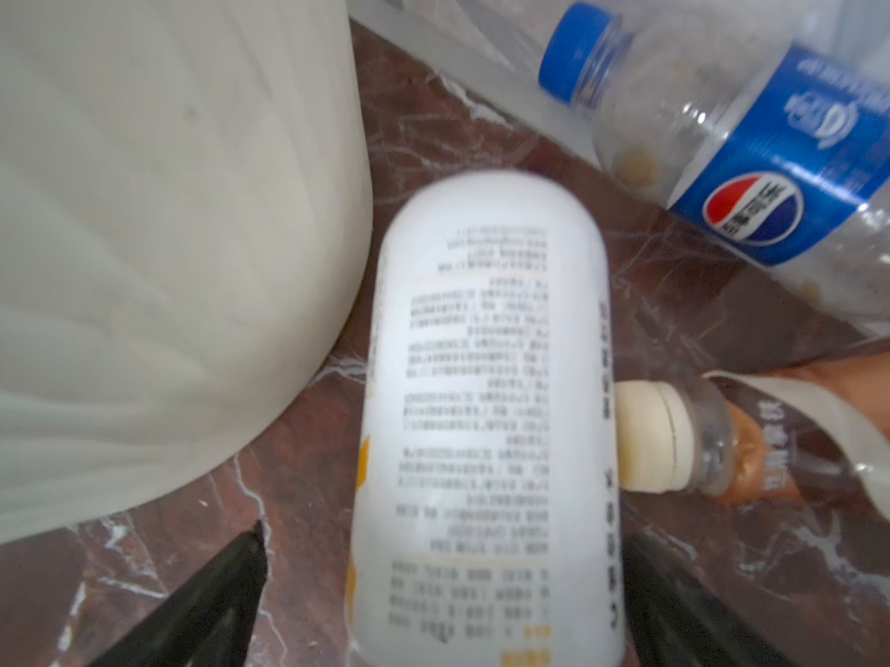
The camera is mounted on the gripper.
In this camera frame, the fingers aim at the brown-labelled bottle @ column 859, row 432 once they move up.
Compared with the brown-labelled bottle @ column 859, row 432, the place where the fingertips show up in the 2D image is lower.
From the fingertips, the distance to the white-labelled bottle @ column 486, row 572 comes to 1 inch.
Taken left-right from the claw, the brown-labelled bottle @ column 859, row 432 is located 4 inches right.
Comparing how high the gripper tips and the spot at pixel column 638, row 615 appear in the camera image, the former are higher.
